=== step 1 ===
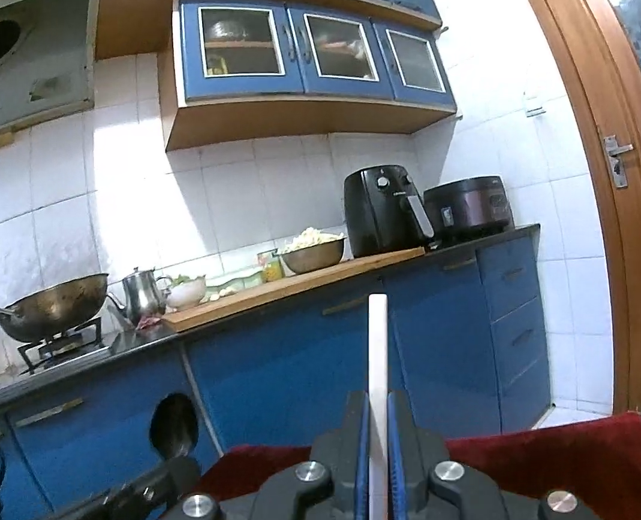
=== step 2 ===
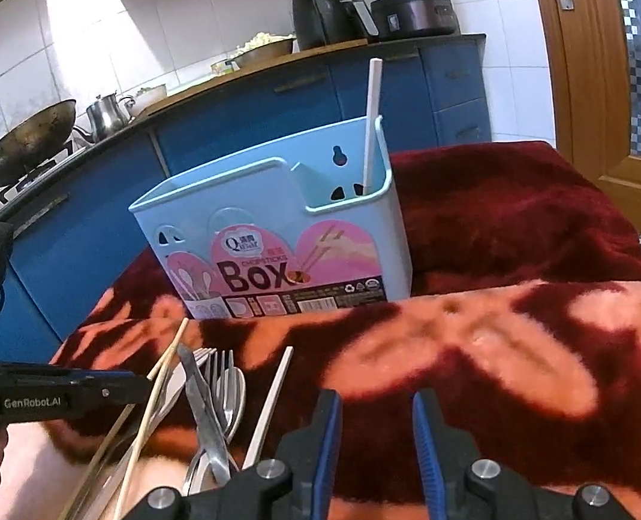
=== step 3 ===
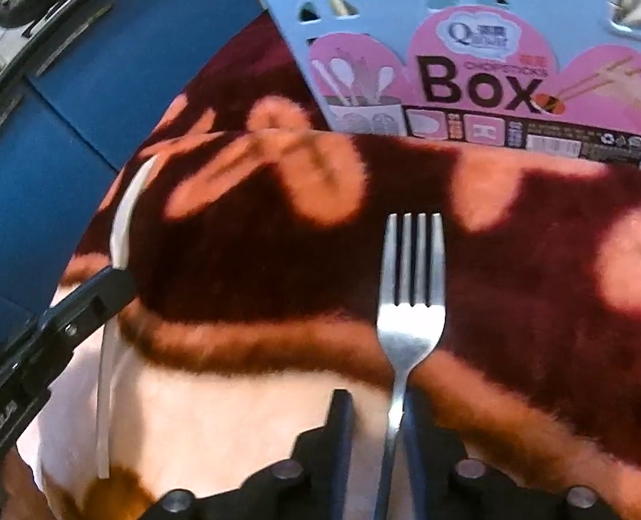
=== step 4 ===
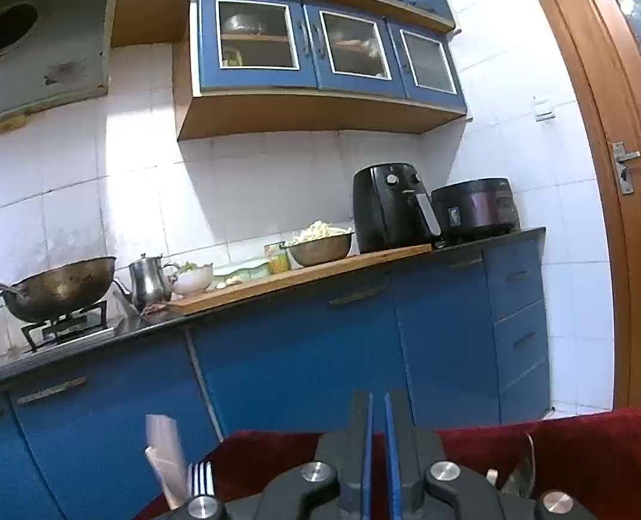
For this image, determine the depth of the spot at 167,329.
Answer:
600 millimeters
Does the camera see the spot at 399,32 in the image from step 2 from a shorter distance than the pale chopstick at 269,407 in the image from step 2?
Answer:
no
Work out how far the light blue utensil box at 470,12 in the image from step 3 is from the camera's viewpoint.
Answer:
105 millimeters
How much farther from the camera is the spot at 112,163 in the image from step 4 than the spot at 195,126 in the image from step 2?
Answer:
303 millimeters
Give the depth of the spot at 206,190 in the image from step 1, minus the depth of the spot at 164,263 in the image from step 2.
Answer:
898 millimeters
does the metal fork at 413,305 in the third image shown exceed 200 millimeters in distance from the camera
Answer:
no
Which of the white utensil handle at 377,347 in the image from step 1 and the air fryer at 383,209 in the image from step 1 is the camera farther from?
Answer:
the air fryer
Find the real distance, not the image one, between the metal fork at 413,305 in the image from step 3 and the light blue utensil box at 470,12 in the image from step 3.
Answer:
114 millimeters
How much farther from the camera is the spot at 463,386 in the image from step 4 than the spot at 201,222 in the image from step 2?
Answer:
721 millimeters
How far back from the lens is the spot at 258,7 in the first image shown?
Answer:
974 millimeters
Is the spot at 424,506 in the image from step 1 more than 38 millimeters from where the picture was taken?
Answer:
yes
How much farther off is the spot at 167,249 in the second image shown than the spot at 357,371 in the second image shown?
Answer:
75 millimeters
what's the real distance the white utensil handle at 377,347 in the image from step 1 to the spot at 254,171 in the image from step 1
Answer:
1214 millimeters
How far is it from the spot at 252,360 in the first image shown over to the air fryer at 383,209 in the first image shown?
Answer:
645 millimeters
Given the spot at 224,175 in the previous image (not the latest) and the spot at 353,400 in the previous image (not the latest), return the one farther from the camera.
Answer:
the spot at 224,175 in the previous image (not the latest)
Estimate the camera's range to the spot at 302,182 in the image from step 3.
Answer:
184 millimeters
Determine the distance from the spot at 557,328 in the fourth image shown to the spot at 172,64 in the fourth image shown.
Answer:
1757 millimeters
